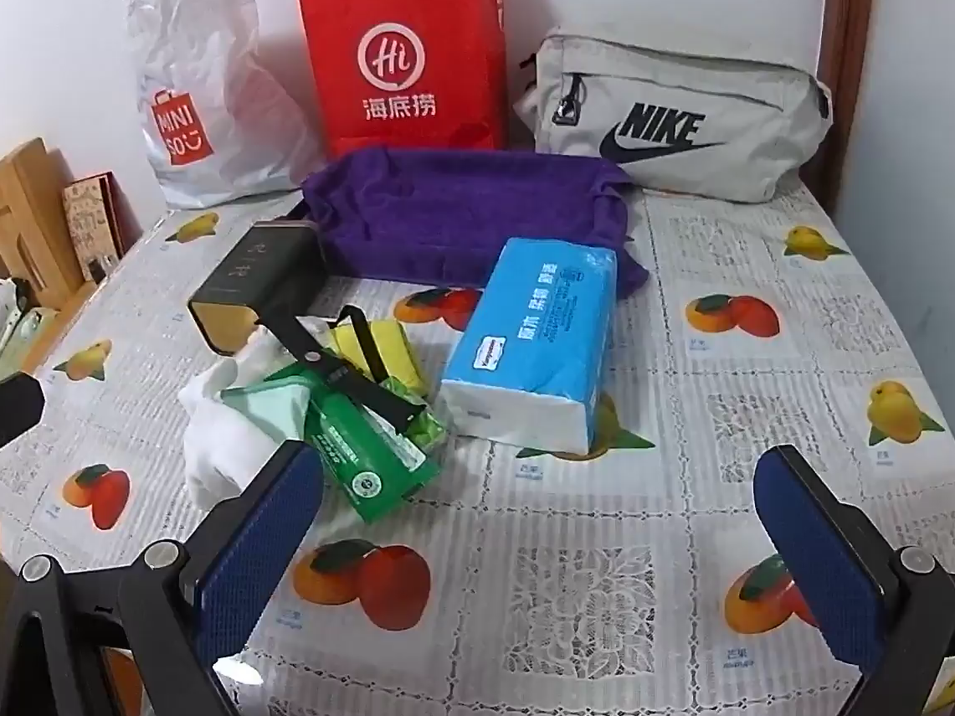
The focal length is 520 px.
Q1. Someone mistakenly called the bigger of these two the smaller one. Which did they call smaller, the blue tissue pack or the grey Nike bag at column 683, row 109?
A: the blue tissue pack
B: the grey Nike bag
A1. B

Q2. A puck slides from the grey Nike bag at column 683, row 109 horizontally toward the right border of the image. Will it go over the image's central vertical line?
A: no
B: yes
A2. A

